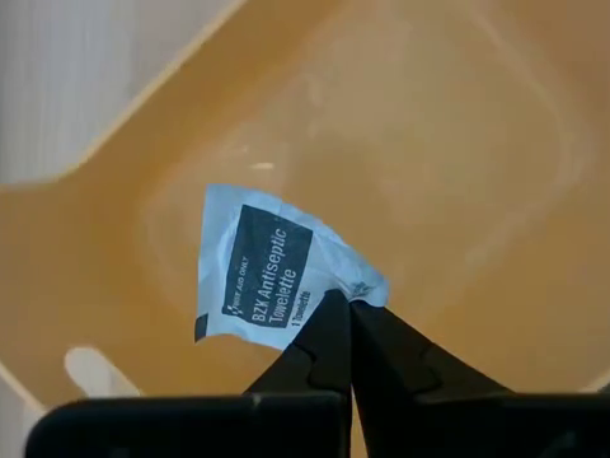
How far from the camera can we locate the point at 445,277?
0.169 meters

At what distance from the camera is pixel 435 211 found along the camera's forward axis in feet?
0.545

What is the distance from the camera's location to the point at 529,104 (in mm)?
157

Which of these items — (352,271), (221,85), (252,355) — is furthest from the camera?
(252,355)

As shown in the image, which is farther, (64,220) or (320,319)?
(64,220)

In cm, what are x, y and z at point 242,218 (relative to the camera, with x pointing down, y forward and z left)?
(-0.3, 11.2, 1.7)

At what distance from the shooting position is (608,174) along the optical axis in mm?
153

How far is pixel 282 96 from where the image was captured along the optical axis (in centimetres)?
16.5

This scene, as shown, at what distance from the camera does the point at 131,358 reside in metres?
0.144

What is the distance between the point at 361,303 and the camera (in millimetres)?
96

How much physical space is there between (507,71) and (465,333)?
10.1 cm

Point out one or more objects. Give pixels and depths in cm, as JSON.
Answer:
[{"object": "white antiseptic towelette packet", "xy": [266, 270], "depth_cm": 11.2}, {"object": "yellow tray", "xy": [430, 141], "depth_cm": 16.2}]

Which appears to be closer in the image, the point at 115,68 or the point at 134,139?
the point at 134,139

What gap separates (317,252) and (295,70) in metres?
0.086

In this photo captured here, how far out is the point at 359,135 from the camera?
0.165 meters

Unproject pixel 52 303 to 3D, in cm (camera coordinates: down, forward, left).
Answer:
(2.4, 13.1, 8.1)

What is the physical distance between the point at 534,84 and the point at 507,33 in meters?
0.022

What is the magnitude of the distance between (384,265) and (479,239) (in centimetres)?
4.0
